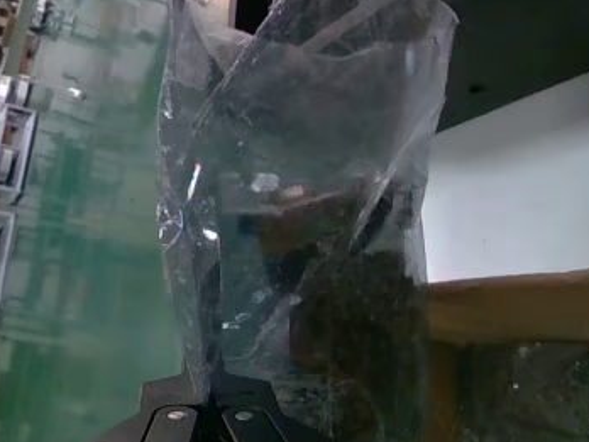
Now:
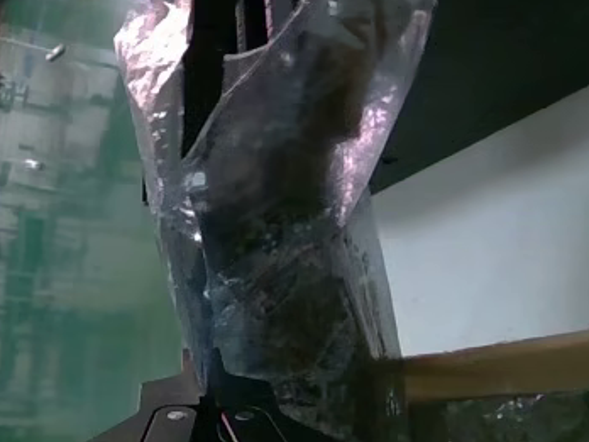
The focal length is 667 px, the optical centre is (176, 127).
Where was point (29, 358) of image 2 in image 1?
[58, 280]
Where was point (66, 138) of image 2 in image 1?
[111, 71]
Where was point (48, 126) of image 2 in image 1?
[93, 57]
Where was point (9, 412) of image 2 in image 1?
[34, 329]
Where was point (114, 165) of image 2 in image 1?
[157, 100]
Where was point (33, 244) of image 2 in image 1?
[70, 172]
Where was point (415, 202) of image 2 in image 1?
[498, 138]
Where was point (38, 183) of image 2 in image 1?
[79, 114]
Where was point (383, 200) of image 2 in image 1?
[460, 135]
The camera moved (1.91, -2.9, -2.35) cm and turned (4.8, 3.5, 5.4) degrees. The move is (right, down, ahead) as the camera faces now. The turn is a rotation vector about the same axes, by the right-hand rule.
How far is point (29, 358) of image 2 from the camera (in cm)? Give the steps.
Match in image 1: (58, 280)
Lens distortion: small
Corrected for the turn = (58, 280) rotated by (-4.8, -3.5, -5.4) degrees = (30, 355)
Parallax in y = 355 − 358 = -3 px, too small to triangulate
Depth ≈ 448.7 cm
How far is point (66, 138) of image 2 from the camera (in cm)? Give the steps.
Match in image 1: (111, 71)
Lens distortion: small
Corrected for the turn = (111, 71) rotated by (-4.8, -3.5, -5.4) degrees = (67, 135)
Parallax in y = 135 − 138 = -3 px, too small to triangulate
Depth ≈ 474.6 cm
